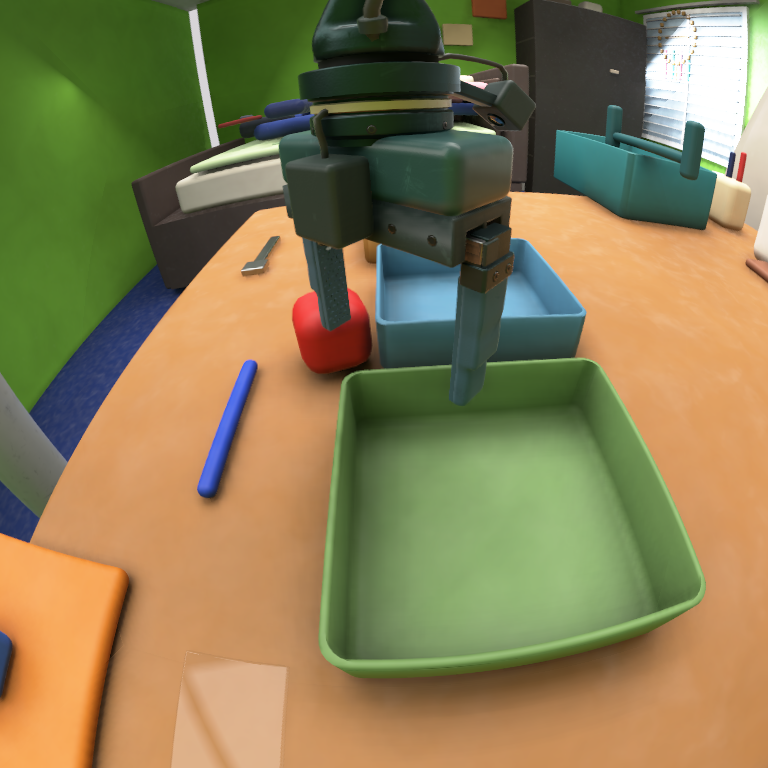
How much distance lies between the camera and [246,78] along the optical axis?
304.5 centimetres

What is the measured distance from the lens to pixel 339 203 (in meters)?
0.14

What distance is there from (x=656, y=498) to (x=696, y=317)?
33.1cm

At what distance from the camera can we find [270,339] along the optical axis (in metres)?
0.37

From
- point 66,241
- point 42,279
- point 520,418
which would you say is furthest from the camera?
point 66,241

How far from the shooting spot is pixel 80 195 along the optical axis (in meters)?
1.80

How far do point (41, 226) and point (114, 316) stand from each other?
838mm

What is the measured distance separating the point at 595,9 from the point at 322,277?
179.67 inches

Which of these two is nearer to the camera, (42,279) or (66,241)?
(42,279)

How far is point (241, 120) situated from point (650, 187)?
2.40 m

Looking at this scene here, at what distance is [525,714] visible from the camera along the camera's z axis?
12.4 cm

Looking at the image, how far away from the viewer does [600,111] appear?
105.78 inches

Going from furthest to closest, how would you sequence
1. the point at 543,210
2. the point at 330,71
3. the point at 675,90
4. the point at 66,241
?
the point at 675,90, the point at 66,241, the point at 543,210, the point at 330,71

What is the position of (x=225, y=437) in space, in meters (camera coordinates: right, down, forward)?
(-0.113, 0.038, 0.258)

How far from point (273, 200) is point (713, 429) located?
215.1 centimetres

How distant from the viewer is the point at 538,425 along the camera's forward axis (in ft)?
0.83

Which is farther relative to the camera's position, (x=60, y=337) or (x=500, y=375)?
(x=60, y=337)

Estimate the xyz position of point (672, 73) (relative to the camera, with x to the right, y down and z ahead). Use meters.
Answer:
(2.690, -2.895, 2.022)

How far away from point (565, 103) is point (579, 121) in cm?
23.2

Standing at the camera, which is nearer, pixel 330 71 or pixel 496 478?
pixel 330 71

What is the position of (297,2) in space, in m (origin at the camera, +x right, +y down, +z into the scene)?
(-0.885, -3.903, 2.495)

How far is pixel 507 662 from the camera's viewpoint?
0.12 metres

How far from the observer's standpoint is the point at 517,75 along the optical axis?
142.5cm
